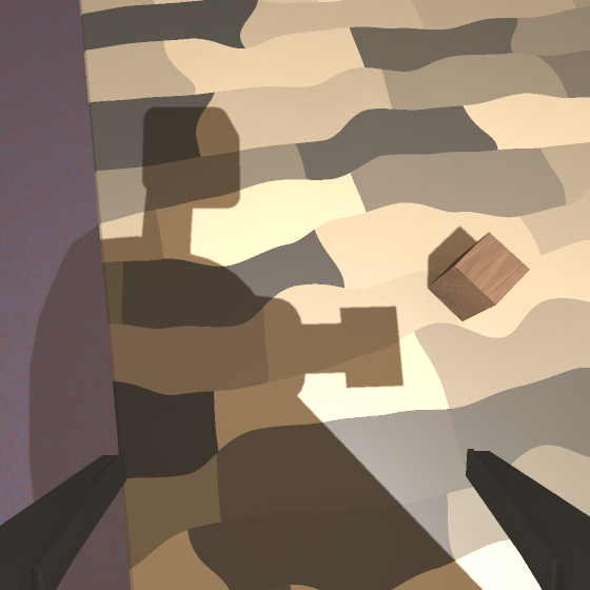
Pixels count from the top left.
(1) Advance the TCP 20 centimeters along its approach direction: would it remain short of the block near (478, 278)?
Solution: No.
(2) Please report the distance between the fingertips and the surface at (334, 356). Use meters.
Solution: 0.122
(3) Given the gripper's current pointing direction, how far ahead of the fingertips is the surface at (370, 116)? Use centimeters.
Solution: 18.8
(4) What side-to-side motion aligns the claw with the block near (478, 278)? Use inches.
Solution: right 3.5
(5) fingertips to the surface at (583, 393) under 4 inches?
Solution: No.
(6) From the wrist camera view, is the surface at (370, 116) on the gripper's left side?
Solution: No.
